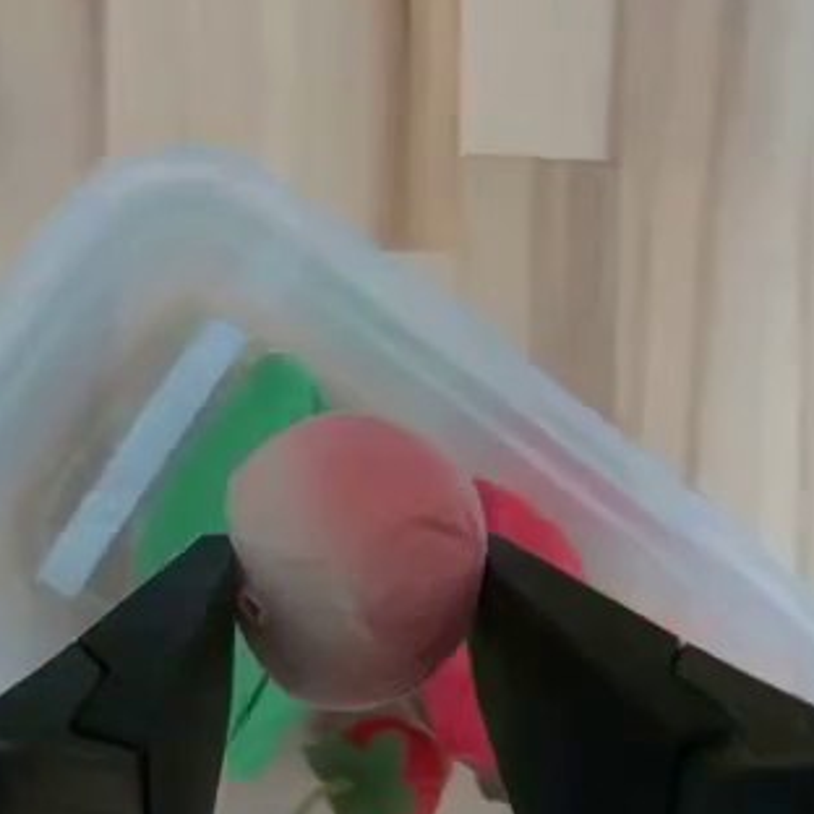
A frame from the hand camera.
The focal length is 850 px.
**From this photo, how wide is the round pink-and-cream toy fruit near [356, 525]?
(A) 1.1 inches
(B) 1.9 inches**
A

